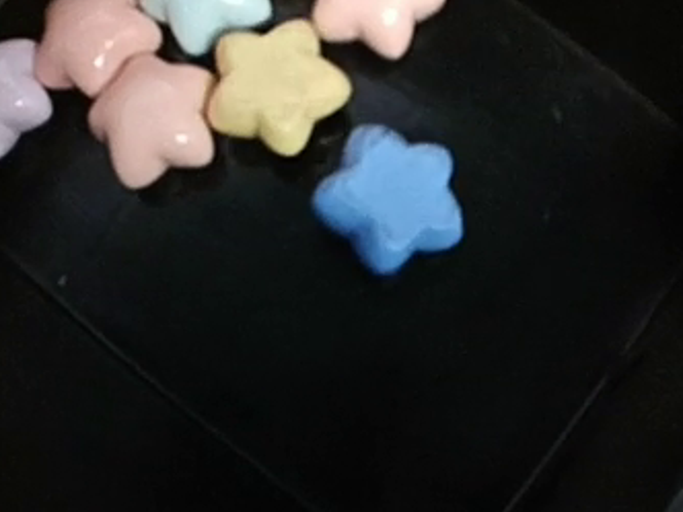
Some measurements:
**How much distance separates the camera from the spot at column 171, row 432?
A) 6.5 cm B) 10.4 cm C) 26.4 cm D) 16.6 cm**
B)

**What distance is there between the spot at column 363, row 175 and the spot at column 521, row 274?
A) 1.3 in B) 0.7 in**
A)

